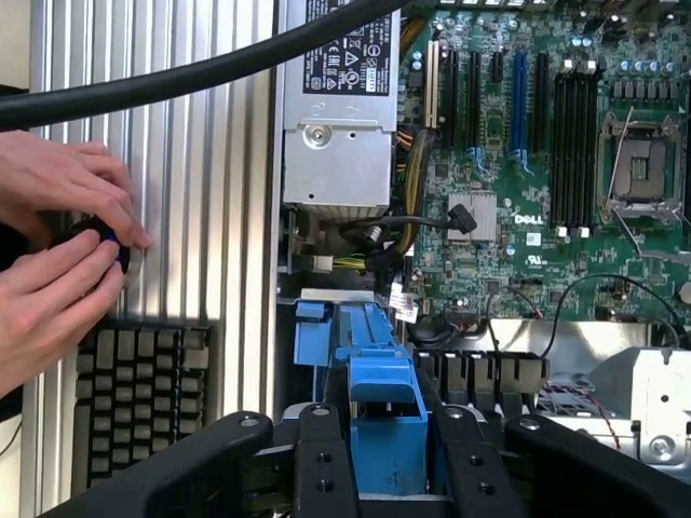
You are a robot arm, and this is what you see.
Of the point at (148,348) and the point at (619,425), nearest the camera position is the point at (619,425).
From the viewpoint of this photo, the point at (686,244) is 40 cm away.
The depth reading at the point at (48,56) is 42 cm.
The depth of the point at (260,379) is 41 cm.
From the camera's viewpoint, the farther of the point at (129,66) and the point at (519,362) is the point at (129,66).
